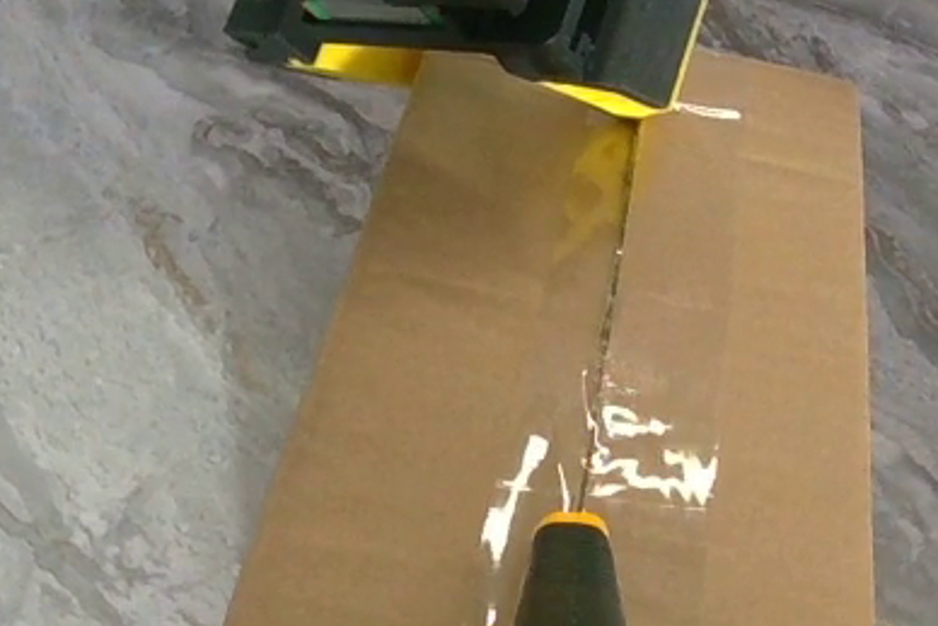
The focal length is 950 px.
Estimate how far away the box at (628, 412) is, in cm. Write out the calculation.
Actual size ≈ 12.7 cm
Edge pixels: (298, 419), (866, 407)
Apparent size = √((866 − 298)² + (419 − 407)²) = 568 px
Depth = focal length × actual size / apparent size = 950 × 12.7 / 568 = 21.2 cm
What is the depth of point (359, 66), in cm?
28.0
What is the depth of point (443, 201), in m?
0.24
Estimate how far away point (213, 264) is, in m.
0.42
